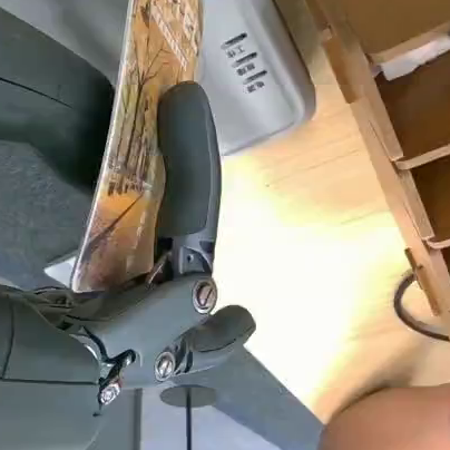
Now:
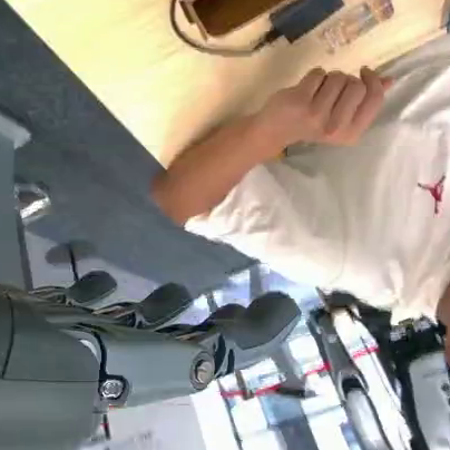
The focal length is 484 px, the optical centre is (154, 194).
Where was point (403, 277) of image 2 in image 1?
out of view
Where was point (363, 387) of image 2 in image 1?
out of view
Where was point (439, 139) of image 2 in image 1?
out of view
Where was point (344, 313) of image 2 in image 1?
out of view
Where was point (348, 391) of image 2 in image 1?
out of view
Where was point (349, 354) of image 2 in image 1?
out of view
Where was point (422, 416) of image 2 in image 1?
out of view
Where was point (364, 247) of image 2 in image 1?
out of view
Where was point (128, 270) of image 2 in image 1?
[247, 427]
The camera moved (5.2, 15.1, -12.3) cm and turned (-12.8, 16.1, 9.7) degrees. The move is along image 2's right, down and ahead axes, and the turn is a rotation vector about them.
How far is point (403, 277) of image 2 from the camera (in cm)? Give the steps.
In image 1: out of view, so can't triangulate
Depth ≈ 67.8 cm
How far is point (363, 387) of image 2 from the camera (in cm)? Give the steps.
In image 1: out of view, so can't triangulate
Depth ≈ 170.2 cm
